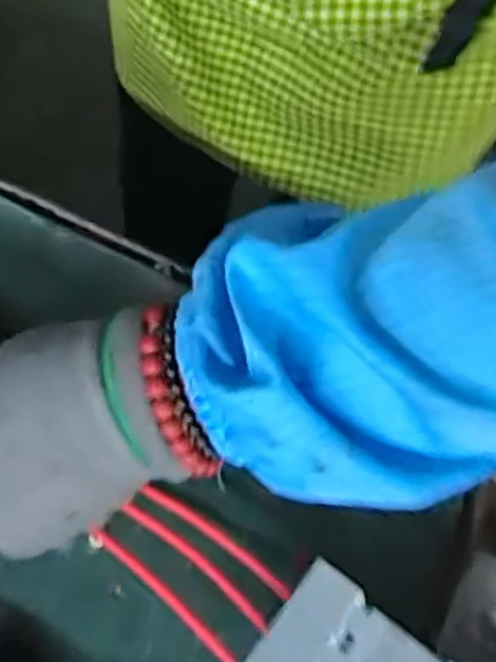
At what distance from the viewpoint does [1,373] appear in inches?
11.55

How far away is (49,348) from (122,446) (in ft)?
0.160

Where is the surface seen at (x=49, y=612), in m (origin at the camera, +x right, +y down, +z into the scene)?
(-0.092, 0.126, 0.358)

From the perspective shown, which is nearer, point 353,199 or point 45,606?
point 45,606

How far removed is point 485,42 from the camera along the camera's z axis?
485mm

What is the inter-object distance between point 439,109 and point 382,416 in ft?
1.143

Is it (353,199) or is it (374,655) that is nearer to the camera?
(374,655)

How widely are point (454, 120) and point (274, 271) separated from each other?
0.341 metres

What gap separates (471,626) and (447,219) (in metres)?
0.211

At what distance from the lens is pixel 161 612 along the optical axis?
1.179ft

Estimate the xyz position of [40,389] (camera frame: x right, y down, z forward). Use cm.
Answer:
(-8.0, 2.2, 28.9)

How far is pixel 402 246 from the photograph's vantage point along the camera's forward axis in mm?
254

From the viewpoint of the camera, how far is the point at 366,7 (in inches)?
17.81

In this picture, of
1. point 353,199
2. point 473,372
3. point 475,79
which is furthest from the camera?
point 353,199

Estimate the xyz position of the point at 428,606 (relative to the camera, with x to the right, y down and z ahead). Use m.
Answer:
(0.078, 0.119, 0.364)

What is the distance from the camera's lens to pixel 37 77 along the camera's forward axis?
132.9cm

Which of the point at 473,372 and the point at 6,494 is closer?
the point at 473,372

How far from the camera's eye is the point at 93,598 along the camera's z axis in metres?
0.361

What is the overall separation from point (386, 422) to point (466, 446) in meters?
0.025

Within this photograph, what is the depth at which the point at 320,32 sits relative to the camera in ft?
1.581

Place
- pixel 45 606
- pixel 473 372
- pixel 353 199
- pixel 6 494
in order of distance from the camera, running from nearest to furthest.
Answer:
pixel 473 372, pixel 6 494, pixel 45 606, pixel 353 199

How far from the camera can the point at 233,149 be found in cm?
61.9
